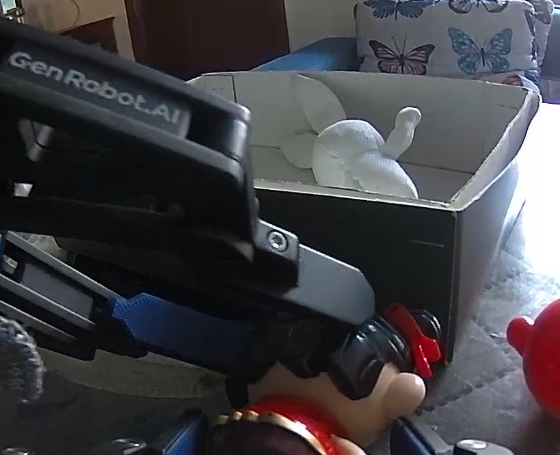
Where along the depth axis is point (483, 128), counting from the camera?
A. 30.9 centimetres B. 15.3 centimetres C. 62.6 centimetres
A
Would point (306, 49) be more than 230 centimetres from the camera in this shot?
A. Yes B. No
B
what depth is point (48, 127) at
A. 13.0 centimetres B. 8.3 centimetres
B
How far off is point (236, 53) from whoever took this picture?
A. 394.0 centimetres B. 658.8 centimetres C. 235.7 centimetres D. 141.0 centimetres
C
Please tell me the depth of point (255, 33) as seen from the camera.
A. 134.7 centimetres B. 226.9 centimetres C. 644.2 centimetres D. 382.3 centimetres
B
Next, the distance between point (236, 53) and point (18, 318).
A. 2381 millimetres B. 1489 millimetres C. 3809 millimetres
A
